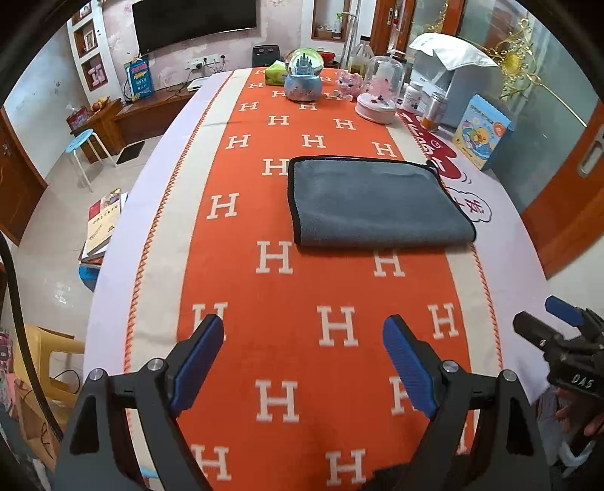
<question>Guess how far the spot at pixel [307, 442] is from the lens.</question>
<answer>The spot at pixel [307, 442] sits 19.2 cm from the camera.</answer>
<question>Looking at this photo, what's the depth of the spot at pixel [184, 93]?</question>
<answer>From the lens, the spot at pixel [184, 93] is about 143.6 cm away.</answer>
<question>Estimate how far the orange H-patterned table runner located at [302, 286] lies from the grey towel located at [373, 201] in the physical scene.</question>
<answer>The straight-line distance between the grey towel located at [373, 201] and the orange H-patterned table runner located at [302, 286] is 17.1 cm.</answer>
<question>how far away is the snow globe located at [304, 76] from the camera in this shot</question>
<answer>In this image, the depth of the snow globe located at [304, 76] is roughly 46.4 cm.</answer>
